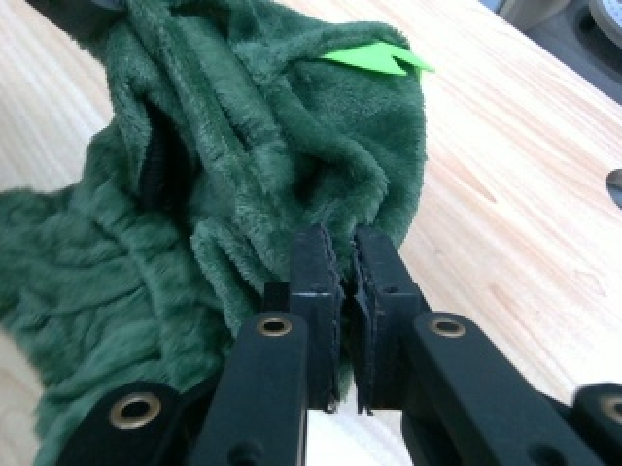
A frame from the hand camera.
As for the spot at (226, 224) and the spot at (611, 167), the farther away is the spot at (611, 167).
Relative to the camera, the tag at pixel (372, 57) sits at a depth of 134 mm.
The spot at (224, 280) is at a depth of 125 mm.
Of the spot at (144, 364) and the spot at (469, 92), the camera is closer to the spot at (144, 364).
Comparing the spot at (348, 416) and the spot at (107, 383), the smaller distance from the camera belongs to the spot at (107, 383).
